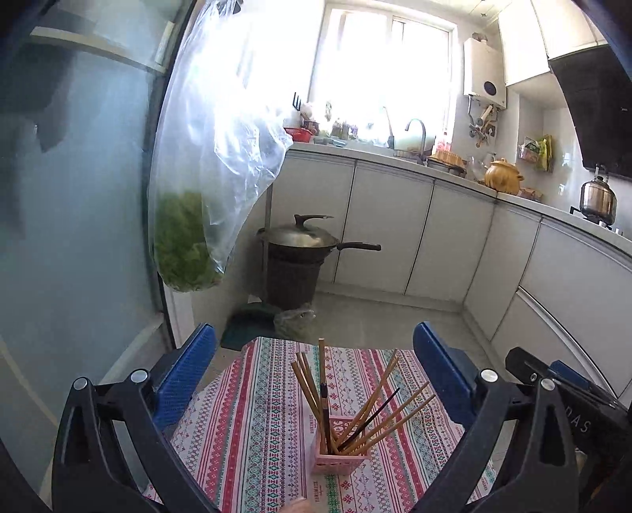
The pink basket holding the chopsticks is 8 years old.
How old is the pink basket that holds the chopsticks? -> The pink basket is 8 years old.
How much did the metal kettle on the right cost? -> The photo doesn't show what the kettle cost.
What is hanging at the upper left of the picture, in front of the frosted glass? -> A clear plastic bag
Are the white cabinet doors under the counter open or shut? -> Shut
If I'm looking through this camera, how far away is the spot at pixel 439,291? (in mm) -> Approx. 1260 mm.
how far away is the lidded wok located at 300,237 from the camera in this shot
(in mm) -> Approx. 951 mm.
